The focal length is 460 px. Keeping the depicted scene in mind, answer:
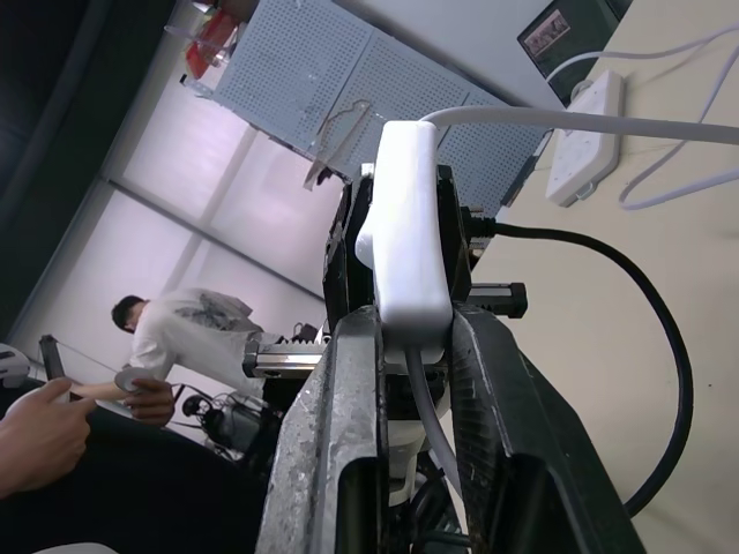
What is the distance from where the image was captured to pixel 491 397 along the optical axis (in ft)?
0.216

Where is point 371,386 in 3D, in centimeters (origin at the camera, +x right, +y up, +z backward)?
(0.1, -1.6, -6.8)

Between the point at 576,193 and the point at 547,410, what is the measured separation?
1.736 ft

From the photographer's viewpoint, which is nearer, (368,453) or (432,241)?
(368,453)

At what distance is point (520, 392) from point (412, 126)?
0.249 ft

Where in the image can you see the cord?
(577, 114)

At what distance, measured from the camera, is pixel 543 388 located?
67 mm

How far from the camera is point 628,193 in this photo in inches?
16.50

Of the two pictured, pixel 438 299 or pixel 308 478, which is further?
pixel 438 299

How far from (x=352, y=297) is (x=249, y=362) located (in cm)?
6.3

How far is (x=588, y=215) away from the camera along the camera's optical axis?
0.476 meters

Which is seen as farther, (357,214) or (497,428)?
(357,214)

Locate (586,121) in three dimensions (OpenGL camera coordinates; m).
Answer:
(0.079, 0.056, -0.161)

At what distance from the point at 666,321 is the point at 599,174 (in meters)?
0.316

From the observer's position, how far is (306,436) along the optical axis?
6.3 centimetres

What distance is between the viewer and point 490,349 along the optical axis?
74 mm

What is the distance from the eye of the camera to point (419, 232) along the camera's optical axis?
97mm

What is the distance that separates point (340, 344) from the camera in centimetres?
7.5
